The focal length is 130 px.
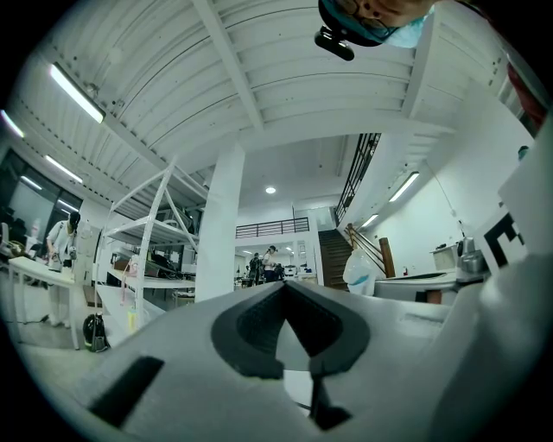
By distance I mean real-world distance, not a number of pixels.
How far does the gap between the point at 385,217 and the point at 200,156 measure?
5.711 meters

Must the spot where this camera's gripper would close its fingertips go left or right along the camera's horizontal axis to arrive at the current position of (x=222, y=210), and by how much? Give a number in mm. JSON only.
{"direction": "left", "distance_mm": 501}

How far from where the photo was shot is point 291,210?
23.474 feet

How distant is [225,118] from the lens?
4.459 ft

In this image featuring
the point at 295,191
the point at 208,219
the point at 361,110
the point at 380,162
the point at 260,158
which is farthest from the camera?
the point at 295,191

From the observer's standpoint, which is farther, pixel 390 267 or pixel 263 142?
pixel 390 267

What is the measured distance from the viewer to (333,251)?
13.510ft

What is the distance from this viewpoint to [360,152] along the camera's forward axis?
283.8 cm

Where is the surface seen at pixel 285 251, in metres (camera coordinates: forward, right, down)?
(6.594, 0.341, 1.660)

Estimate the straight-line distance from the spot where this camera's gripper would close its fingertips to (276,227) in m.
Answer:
6.703

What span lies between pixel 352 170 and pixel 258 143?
3.583 metres

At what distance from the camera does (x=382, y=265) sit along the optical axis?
2449 mm

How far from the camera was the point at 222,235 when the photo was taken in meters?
1.033

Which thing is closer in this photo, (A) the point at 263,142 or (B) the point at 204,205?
(B) the point at 204,205

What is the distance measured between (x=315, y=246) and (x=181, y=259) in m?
6.375

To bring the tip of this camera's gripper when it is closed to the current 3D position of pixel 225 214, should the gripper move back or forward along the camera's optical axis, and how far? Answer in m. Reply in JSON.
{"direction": "forward", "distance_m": 1.008}

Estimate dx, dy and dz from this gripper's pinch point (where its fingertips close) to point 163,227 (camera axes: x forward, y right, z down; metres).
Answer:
(0.665, -0.854, 0.005)

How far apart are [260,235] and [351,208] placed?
14.529ft

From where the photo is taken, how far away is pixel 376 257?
268.9 cm

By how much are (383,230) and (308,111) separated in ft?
16.197

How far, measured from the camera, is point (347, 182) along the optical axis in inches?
171.17

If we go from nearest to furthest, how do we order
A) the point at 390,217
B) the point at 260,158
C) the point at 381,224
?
the point at 390,217, the point at 381,224, the point at 260,158

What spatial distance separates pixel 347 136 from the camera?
4425 millimetres

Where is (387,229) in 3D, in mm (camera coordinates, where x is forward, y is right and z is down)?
(3935, 3942, 352)

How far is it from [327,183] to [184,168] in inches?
256.75

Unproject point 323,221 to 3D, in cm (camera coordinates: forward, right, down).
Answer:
(673.1, 237.5, 10.1)
